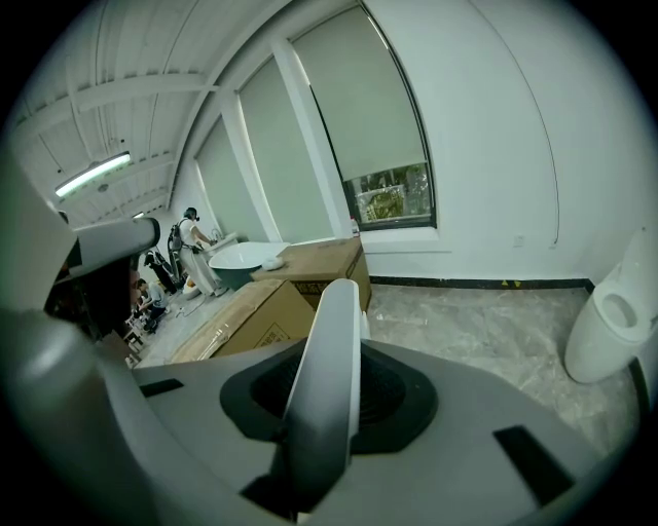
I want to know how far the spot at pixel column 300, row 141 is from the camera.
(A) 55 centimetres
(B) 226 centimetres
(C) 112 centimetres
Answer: (C)
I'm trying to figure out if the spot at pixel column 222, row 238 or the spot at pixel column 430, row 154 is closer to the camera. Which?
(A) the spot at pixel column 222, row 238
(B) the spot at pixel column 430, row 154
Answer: (B)
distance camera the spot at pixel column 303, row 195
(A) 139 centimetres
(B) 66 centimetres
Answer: (A)
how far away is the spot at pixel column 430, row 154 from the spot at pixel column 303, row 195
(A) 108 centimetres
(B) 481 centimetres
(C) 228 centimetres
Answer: (A)
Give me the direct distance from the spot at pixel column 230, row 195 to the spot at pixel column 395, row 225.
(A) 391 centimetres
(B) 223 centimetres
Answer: (B)
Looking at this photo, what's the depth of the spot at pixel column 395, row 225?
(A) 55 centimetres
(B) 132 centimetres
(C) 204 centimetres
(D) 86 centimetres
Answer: (B)
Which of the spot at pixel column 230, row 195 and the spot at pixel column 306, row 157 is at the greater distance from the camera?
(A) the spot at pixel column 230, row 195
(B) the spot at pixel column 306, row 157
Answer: (A)
